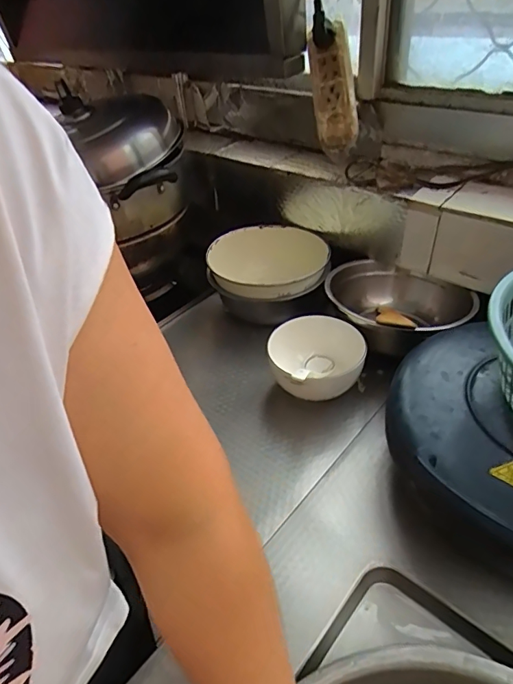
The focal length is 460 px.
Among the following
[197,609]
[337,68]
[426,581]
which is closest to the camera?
[197,609]

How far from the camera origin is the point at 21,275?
180mm

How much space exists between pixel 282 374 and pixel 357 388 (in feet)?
0.405

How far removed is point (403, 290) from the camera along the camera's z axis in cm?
74.4

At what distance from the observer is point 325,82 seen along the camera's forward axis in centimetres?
70.9

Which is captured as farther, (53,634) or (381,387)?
(381,387)

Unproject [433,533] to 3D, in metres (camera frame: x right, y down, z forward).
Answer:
(0.175, 0.190, 0.455)

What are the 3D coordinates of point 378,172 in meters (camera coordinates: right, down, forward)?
(0.184, -0.257, 0.692)

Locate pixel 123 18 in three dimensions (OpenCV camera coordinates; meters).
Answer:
(-0.263, -0.640, 0.907)

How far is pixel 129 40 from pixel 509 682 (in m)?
1.139

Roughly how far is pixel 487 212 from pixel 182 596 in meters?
0.604

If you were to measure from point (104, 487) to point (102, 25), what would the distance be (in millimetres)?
1032

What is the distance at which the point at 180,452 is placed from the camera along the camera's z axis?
9.88 inches

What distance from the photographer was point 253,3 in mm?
683

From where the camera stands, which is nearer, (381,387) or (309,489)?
(309,489)

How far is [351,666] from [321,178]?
2.134ft

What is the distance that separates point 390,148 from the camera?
0.752m

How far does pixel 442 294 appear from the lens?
2.307ft

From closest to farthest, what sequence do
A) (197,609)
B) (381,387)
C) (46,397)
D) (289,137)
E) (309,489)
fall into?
1. (46,397)
2. (197,609)
3. (309,489)
4. (381,387)
5. (289,137)

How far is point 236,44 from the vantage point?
2.490 ft

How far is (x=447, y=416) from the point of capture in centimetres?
46.3

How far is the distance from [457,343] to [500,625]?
0.935 ft

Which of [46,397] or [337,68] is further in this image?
[337,68]
